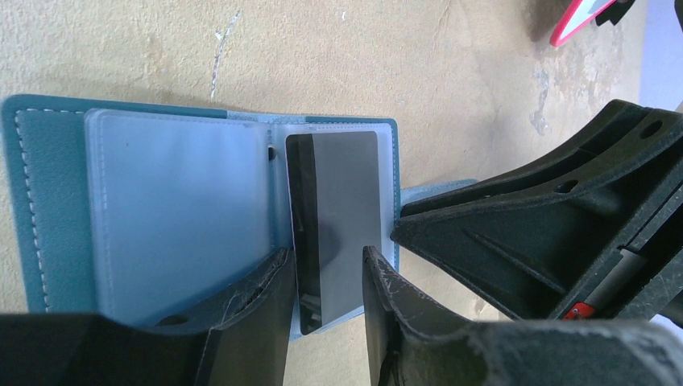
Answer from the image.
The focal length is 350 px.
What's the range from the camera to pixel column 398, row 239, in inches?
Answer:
~6.9 in.
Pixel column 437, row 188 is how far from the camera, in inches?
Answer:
~8.8 in.
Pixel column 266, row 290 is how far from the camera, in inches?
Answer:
~3.8 in.
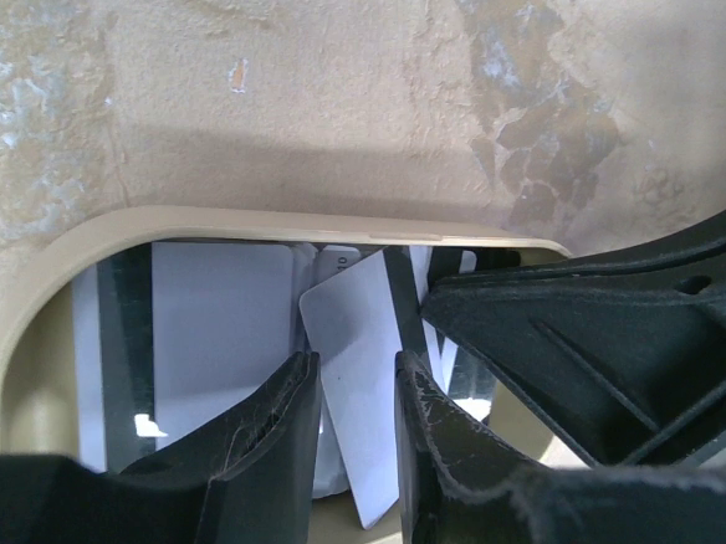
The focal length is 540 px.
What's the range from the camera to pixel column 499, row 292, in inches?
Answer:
~6.6 in.
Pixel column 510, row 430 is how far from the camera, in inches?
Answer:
~8.6 in.
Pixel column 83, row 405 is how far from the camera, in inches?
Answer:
~5.4 in.
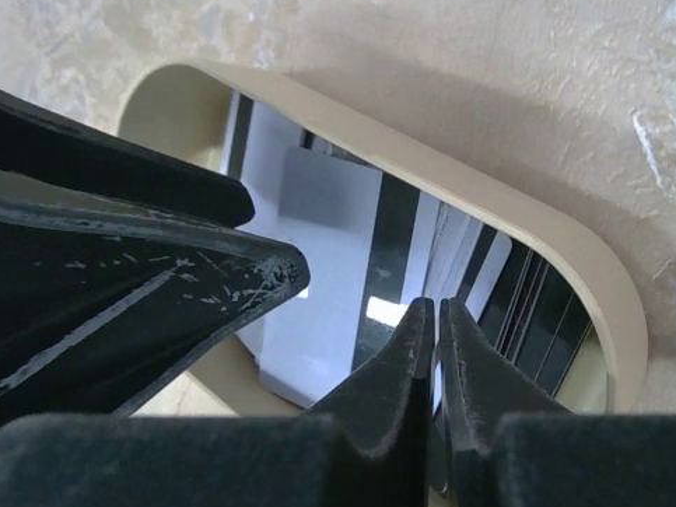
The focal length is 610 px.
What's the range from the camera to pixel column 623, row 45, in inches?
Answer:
~5.9 in.
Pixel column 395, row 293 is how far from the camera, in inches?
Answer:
~7.2 in.
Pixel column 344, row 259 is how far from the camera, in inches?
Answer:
~7.6 in.
